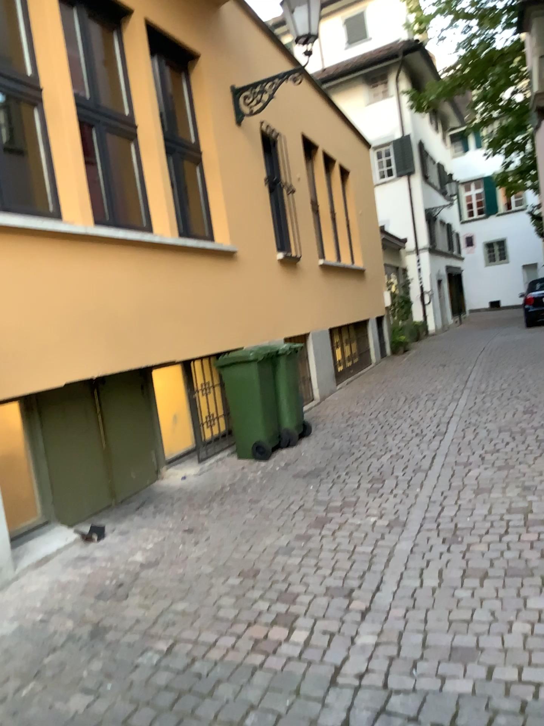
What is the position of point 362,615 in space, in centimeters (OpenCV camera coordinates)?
(40, 114, 263)

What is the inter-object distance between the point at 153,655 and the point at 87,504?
7.25 feet

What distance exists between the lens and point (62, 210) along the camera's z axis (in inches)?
172

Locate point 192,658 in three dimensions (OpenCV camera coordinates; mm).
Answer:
(-316, 1226, 2438)

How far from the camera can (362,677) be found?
87.0 inches

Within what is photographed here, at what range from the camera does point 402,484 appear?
4.31m

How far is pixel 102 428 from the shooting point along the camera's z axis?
4.73 metres

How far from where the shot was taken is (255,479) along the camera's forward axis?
4.86 meters

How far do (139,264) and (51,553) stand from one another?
2.30m

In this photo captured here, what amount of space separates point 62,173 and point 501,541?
3.79 m

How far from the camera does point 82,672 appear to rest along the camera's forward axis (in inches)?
94.4

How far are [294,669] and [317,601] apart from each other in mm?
515

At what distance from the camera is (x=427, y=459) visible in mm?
4824

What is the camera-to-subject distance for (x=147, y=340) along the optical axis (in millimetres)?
4887

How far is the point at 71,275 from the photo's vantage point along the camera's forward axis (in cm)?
414

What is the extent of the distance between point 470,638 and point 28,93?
14.0 ft

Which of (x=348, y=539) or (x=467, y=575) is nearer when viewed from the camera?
(x=467, y=575)

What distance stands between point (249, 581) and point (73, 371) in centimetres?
190

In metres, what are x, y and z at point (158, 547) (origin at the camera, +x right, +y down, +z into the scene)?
(-0.68, 1.17, 3.65)
